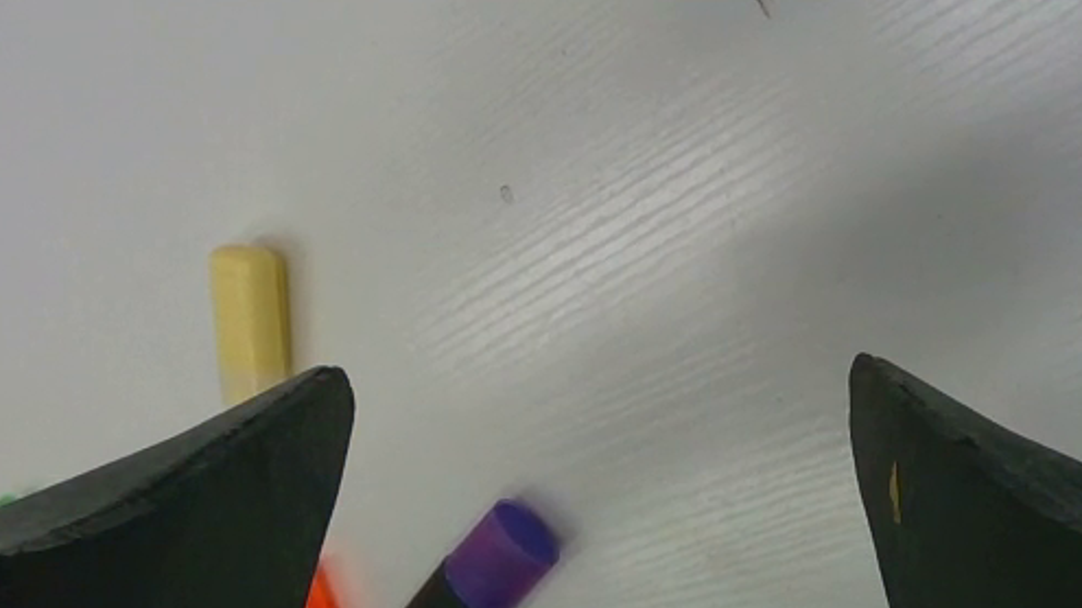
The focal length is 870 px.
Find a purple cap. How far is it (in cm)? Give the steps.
Pixel: (508, 550)
Edges: (464, 601), (539, 518)
Apparent span = √((539 - 464)² + (601 - 518)²) = 112 px
True span ≈ 3.5 cm
Depth = focal length · true span / apparent span = 870 · 3.5 / 112 = 27.2 cm
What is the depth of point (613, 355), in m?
0.25
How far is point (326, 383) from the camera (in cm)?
13.7
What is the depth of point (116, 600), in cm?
8.1
